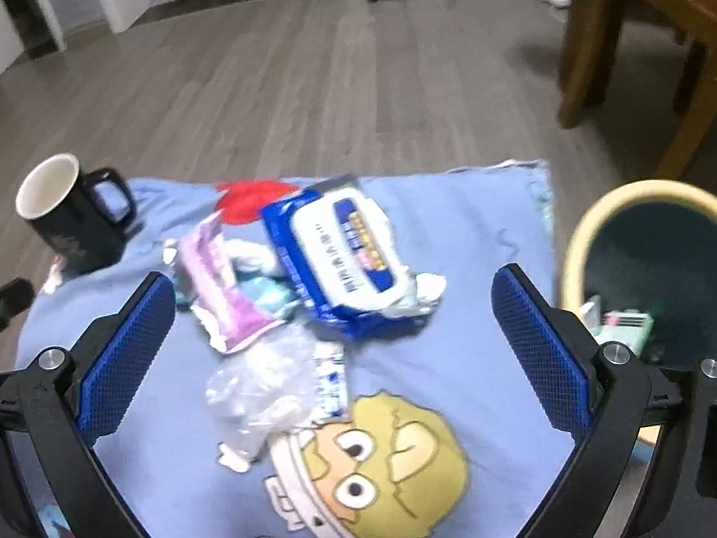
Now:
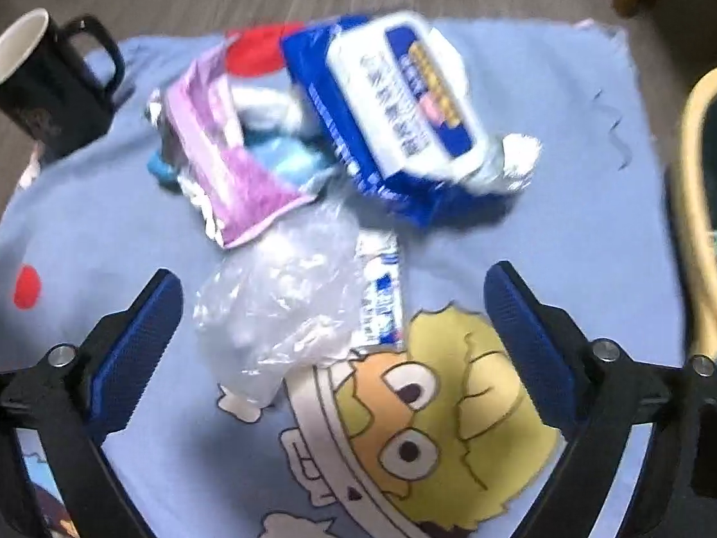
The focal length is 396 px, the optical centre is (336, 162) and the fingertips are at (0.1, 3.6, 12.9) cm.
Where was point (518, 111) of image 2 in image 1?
[435, 251]
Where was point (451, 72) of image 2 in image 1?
[380, 232]
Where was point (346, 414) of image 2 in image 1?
[310, 464]
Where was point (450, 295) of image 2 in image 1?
[381, 384]
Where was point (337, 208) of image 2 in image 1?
[300, 327]
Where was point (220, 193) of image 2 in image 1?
[221, 318]
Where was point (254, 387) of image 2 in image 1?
[245, 443]
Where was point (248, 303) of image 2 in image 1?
[242, 387]
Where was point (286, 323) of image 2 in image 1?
[267, 399]
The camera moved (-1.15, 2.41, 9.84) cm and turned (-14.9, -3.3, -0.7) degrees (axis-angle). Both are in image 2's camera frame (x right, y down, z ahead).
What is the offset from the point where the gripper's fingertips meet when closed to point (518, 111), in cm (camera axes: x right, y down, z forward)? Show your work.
Match in image 1: (435, 251)
Lens distortion: too large to triangulate
Depth by eye ≈ 23.2 cm
Right of the camera ≈ 11.6 cm
Down from the camera ≈ -3.3 cm
Offset = (right, down, depth) - fingertips = (11.6, -3.3, 23.2) - (0.1, 3.6, 12.9) = (11.5, -6.9, 10.3) cm
Between the fingers? no
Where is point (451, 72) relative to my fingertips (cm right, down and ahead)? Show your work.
Match in image 1: (380, 232)
Lens distortion: too large to triangulate
Depth by eye ≈ 20.8 cm
Right of the camera ≈ 6.4 cm
Down from the camera ≈ -5.0 cm
Offset = (right, down, depth) - fingertips = (6.4, -5.0, 20.8) - (0.1, 3.6, 12.9) = (6.3, -8.6, 7.9) cm
Between the fingers? no
